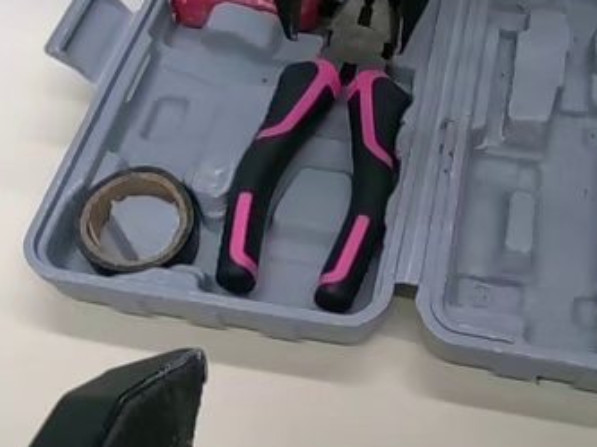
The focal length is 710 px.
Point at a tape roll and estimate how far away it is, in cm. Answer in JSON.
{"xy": [138, 180], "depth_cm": 24.4}
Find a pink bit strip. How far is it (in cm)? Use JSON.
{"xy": [325, 78], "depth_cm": 26.3}
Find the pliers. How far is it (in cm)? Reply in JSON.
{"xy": [354, 58], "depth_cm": 27.1}
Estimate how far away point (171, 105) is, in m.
0.273
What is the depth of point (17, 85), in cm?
28.8
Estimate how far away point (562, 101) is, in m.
0.275
